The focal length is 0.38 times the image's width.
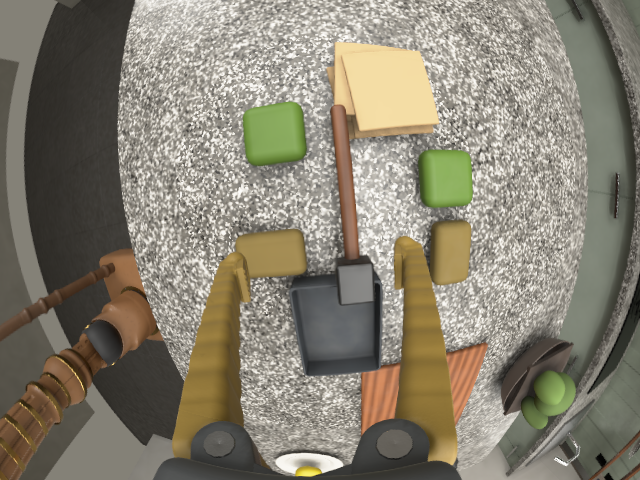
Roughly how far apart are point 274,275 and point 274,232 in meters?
0.070

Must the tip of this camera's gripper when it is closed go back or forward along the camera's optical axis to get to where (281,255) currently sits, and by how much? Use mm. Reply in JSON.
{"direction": "forward", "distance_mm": 138}

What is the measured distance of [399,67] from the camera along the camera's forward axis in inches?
11.30

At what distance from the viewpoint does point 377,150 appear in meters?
0.366

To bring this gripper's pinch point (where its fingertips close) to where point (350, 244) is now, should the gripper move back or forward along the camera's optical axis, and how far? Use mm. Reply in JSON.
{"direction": "forward", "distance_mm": 101}

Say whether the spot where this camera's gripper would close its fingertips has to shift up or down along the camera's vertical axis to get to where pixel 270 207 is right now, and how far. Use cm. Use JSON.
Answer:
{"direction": "up", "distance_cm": 7.7}

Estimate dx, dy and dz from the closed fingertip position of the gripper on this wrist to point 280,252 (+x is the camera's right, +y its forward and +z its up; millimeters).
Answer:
(-61, 136, 4)

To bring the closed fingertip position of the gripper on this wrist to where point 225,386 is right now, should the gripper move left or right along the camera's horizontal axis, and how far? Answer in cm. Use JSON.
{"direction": "left", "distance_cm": 3.5}

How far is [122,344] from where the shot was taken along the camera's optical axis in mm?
543

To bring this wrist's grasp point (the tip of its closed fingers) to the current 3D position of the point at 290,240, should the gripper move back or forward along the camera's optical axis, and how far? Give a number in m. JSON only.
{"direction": "forward", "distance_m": 0.132}

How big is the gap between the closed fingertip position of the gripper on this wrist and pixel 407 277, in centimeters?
10.0

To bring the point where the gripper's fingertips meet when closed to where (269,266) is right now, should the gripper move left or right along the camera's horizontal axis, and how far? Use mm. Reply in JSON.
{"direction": "left", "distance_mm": 80}

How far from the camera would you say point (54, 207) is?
1.324 metres

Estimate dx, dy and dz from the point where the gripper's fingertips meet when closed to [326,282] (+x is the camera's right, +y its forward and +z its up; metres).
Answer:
(0.010, 0.148, -0.045)

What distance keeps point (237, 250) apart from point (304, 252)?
0.108m

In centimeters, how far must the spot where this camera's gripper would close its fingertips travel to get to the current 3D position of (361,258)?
11.9

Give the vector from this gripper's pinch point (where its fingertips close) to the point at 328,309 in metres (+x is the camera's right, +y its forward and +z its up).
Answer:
(0.015, 0.198, -0.104)

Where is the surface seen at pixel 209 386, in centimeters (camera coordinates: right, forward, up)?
(-4.0, 7.0, -5.3)

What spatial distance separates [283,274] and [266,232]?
0.072 metres

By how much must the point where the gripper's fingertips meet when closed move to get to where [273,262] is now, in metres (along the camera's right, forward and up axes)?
(-0.073, 0.141, -0.012)
